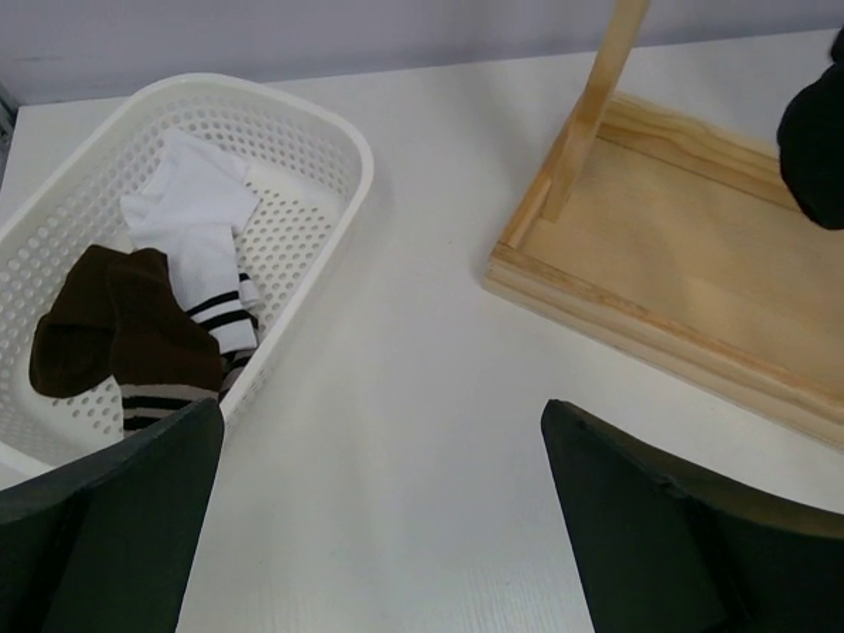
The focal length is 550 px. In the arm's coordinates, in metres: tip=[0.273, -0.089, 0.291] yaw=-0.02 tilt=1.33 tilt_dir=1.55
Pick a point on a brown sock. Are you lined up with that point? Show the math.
Brown sock: pixel (71, 347)
Where the gripper would land, going straight down: (391, 544)
Error right in the image ~ -0.260 m
Error up in the image ~ 0.145 m
Image right, in the arm's axes = (cos(yaw), sin(yaw)) = (cos(-0.02), sin(-0.02)) = (1.000, -0.020)
Image up, in the arm's axes = (-sin(yaw), cos(yaw)) = (0.020, 1.000)
Move = error right * image right + error up * image up = -0.260 * (1.000, -0.020) + 0.145 * (0.020, 1.000) = (-0.257, 0.150) m
New position = tip + move = (0.273, -0.089) + (-0.257, 0.150) = (0.016, 0.061) m
Length of the move = sqrt((-0.257)**2 + 0.150**2) = 0.298 m
Lined up (within 0.02 m)? 0.298 >= 0.02, so no
